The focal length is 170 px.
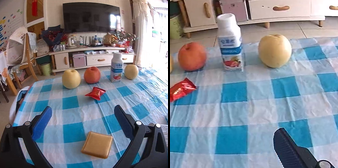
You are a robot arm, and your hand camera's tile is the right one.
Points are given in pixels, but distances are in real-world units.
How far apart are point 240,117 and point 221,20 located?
197 mm

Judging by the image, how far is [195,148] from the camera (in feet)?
0.868

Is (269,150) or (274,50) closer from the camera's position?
(269,150)

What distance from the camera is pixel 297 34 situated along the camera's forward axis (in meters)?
1.387

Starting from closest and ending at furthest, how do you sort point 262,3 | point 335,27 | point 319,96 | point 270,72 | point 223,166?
point 223,166 < point 319,96 < point 270,72 < point 262,3 < point 335,27

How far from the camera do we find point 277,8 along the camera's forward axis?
131.5 cm

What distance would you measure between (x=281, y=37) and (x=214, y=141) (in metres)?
0.256

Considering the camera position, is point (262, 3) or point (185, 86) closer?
point (185, 86)

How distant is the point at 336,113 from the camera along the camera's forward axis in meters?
0.297

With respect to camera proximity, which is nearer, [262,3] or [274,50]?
[274,50]

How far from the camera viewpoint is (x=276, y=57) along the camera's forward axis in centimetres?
36.9

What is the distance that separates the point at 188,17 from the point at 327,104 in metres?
1.423

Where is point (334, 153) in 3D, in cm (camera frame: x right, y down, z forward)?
(14.4, 11.3, 24.3)

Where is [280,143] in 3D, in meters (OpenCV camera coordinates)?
(0.020, 0.040, 0.108)

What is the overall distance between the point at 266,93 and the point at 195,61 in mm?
192

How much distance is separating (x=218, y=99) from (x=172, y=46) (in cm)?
135.7

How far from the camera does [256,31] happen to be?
4.814 feet

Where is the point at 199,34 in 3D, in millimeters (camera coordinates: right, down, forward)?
(-509, -487, 1515)

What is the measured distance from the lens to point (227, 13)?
4.269 ft

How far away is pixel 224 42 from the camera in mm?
348

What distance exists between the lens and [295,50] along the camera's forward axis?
0.449 m

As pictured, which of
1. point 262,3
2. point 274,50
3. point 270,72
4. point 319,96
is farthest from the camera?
point 262,3

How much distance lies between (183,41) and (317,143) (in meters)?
1.539
